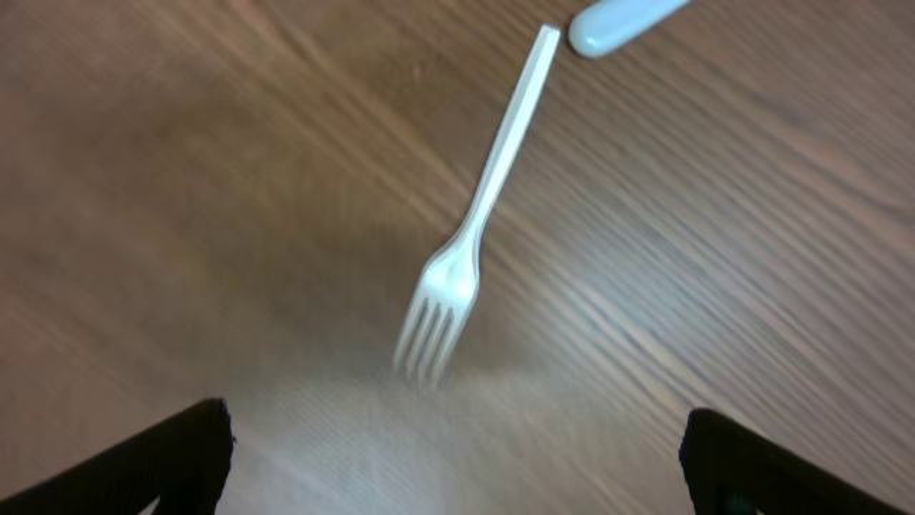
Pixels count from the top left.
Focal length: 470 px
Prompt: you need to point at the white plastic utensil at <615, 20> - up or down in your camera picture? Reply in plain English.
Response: In the wrist camera image, pointing straight at the white plastic utensil at <615, 20> requires the gripper to move up.

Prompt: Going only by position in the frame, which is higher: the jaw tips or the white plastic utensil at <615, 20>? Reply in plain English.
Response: The white plastic utensil at <615, 20> is higher in the frame.

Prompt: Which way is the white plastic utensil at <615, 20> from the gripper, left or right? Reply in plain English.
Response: To grasp the white plastic utensil at <615, 20>, the jaws have to slide right.

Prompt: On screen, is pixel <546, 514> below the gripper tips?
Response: Yes.

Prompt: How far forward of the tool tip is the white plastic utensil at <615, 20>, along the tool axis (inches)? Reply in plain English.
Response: The approach-axis offset between the TCP and the white plastic utensil at <615, 20> is 6.4 inches.

